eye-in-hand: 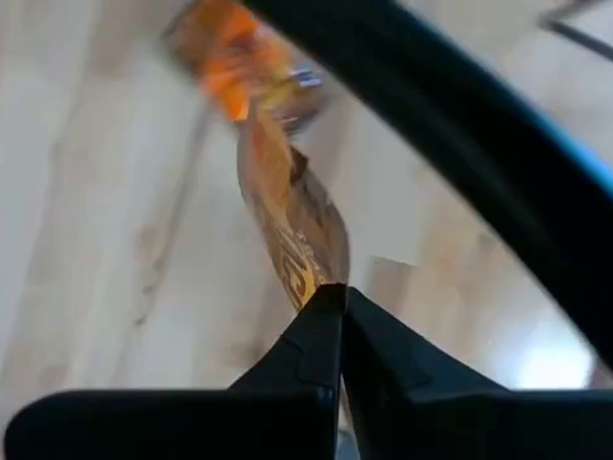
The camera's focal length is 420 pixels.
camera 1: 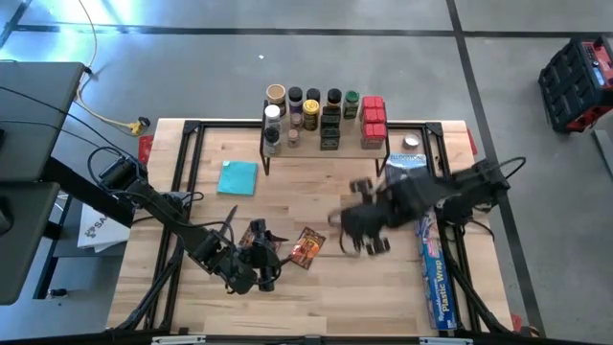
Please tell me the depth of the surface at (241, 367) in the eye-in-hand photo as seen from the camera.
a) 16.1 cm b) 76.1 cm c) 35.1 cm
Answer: c) 35.1 cm
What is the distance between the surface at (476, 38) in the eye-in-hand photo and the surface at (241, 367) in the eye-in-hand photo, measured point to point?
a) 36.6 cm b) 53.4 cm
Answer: a) 36.6 cm
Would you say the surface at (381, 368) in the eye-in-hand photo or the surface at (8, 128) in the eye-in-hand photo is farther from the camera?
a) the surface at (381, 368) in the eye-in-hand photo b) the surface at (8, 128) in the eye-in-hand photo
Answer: b) the surface at (8, 128) in the eye-in-hand photo
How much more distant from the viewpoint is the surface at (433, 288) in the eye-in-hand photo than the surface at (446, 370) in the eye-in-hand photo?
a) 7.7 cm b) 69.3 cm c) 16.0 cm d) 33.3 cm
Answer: d) 33.3 cm
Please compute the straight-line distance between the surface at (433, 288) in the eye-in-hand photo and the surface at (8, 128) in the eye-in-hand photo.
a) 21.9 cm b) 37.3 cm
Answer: b) 37.3 cm
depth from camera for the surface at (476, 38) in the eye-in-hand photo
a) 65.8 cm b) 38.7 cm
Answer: b) 38.7 cm
